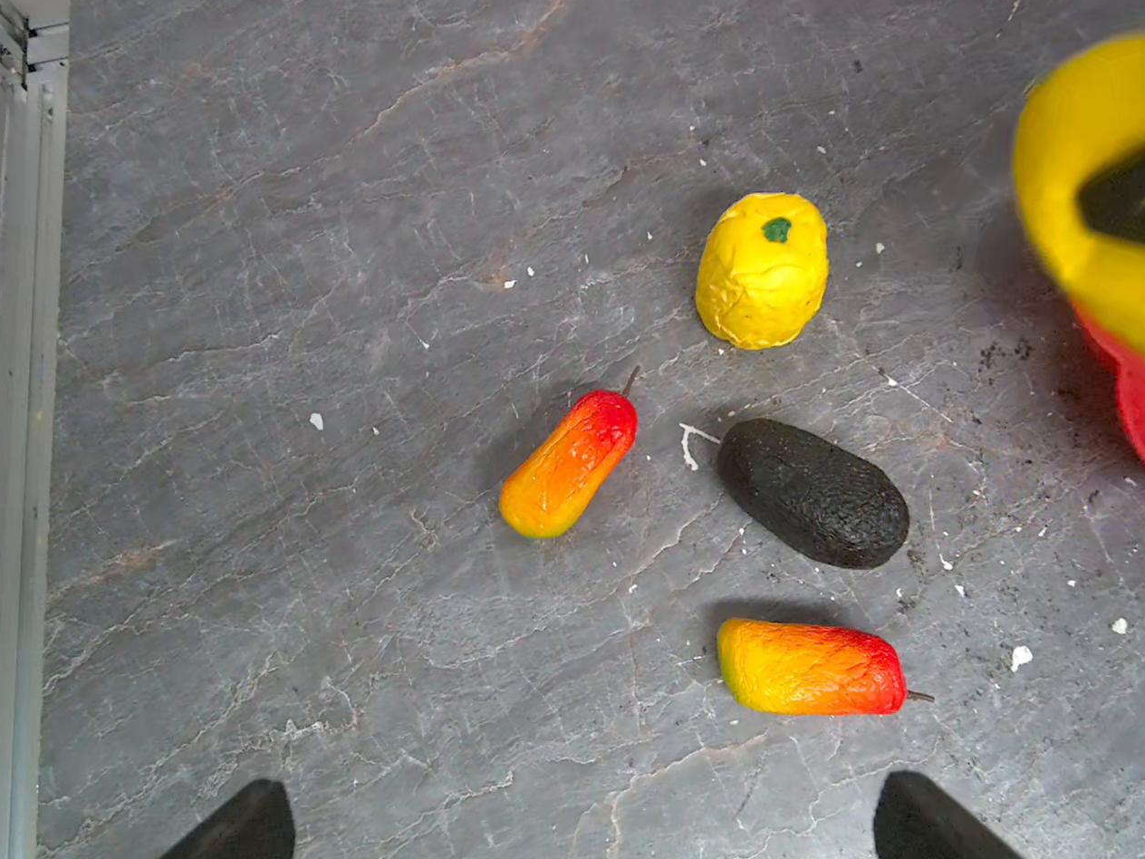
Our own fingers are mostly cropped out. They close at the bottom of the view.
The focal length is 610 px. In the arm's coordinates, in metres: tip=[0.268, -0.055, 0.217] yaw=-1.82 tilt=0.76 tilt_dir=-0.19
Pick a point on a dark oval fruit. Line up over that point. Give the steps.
Dark oval fruit: at (826, 502)
Spot straight below the gripper: (604, 721)
Error right in the picture ≈ 0.101 m
Error up in the picture ≈ 0.089 m
Picture right, in the arm's axes = (cos(yaw), sin(yaw)) = (cos(-1.82), sin(-1.82)) = (-0.247, -0.969)
Picture up, in the arm's axes = (-sin(yaw), cos(yaw)) = (0.969, -0.247)
Move = error right × picture right + error up × picture up = 0.101 × (-0.247, -0.969) + 0.089 × (0.969, -0.247) = (0.061, -0.120) m
Goal = tip + move = (0.268, -0.055) + (0.061, -0.120) = (0.329, -0.175) m
Distance to move = √(0.061² + (-0.120)²) = 0.135 m
Lined up before moving (within 0.02 m)? 0.135 ≥ 0.02, so no
